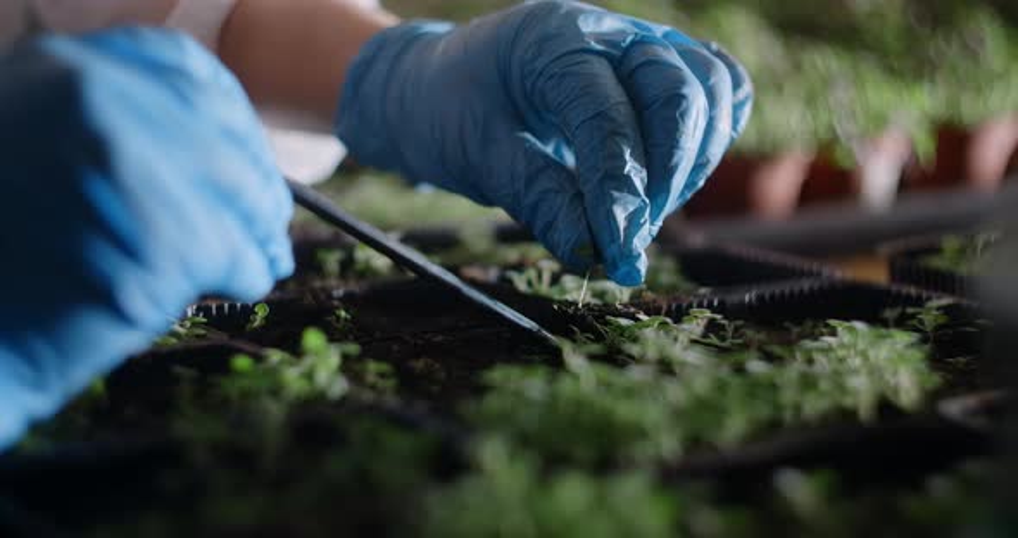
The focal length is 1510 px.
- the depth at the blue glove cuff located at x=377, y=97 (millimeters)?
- 820 mm or so.
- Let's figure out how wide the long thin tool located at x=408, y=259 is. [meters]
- Around 0.009 m, I'd say.
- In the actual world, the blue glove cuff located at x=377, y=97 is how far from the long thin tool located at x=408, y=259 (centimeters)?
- About 15.6 cm.
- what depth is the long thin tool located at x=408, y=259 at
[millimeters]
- About 694 mm.
